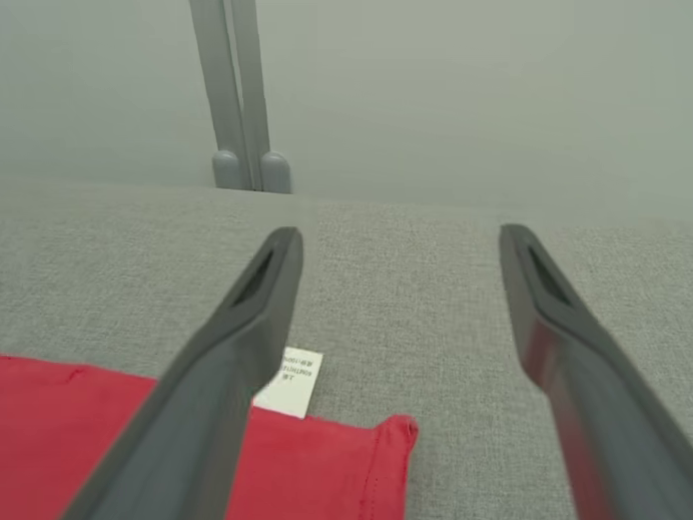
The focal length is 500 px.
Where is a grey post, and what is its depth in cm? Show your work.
Location: (214, 13)
Endpoints: (192, 22), (256, 12)
Apparent size = √((256 − 192)² + (22 − 12)²) = 65 px
True size ≈ 8.3 cm
Depth = focal length × true size ÷ apparent size = 500 × 8.3 ÷ 65 = 63.8 cm
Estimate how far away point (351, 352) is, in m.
0.273
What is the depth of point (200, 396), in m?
0.068
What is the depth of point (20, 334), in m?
0.270
